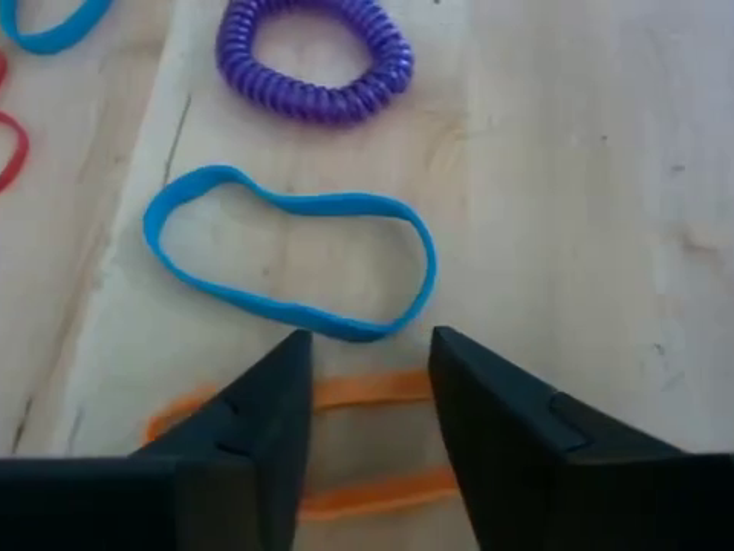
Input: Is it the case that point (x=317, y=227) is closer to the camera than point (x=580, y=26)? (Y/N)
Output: Y
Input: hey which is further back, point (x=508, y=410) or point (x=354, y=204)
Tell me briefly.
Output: Point (x=354, y=204) sits farther back.
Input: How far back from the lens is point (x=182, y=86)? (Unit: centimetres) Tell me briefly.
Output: 13.2 centimeters, roughly.
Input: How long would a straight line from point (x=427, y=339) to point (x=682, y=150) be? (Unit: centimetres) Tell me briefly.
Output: Around 8.0 centimeters.
